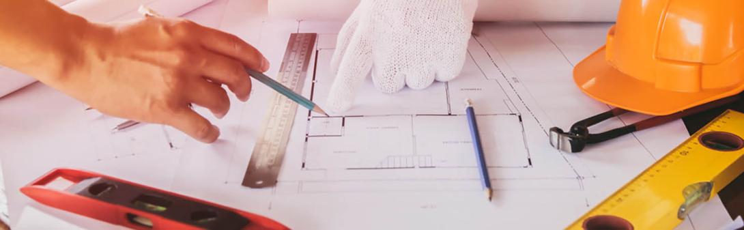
estimated width of the metal ruler at pixel (280, 114) - 0.9 in
the teal pencil at pixel (286, 91) grip opening - 0.3 in
breadth of the blue pencil at pixel (478, 149) - 0.3 in
